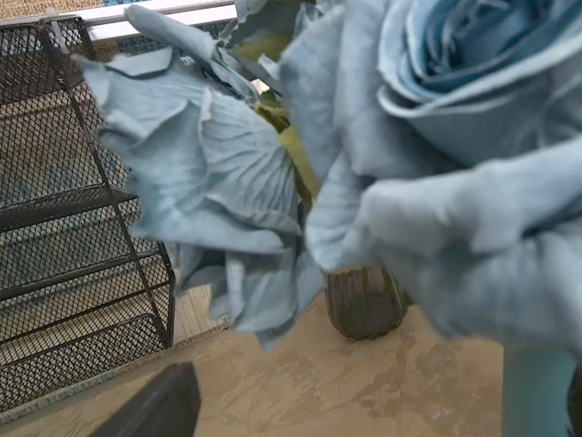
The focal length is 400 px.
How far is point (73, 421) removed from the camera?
1.716 feet

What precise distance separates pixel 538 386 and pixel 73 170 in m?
0.500

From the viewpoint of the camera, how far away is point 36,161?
0.499m

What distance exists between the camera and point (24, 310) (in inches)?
21.79

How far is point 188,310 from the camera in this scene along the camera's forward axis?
1.947 feet

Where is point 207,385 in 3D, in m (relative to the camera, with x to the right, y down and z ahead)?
(-0.083, 0.166, 0.502)

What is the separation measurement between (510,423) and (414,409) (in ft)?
0.739

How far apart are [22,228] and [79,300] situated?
0.098m

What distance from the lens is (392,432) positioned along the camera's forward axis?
0.375 metres

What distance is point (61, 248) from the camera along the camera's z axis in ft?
1.752

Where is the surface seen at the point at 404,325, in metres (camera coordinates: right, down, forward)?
(0.138, 0.118, 0.481)

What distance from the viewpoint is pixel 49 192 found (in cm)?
51.4

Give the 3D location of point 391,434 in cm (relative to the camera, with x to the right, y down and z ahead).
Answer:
(9.2, 17.7, 37.4)

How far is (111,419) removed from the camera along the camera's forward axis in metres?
0.090

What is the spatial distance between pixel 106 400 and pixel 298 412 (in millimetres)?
229

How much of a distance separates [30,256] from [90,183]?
9.8 cm

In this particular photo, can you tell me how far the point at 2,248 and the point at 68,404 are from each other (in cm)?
17.8

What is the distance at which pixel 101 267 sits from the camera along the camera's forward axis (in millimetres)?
534
